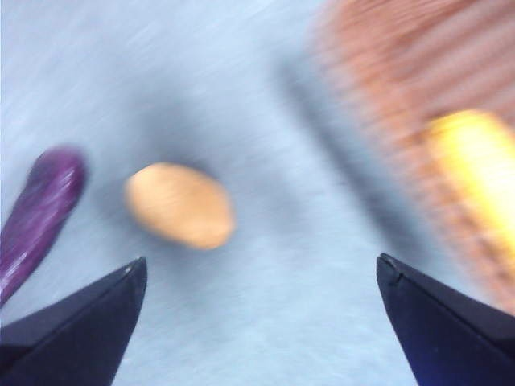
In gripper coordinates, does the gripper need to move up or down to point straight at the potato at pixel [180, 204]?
Down
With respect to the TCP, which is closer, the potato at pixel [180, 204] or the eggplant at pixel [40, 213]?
The potato
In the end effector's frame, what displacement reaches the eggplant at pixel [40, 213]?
Left by 17.5 cm; down by 4.4 cm; forward by 15.0 cm
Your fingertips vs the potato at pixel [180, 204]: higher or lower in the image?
Lower
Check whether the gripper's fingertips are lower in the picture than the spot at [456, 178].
Yes
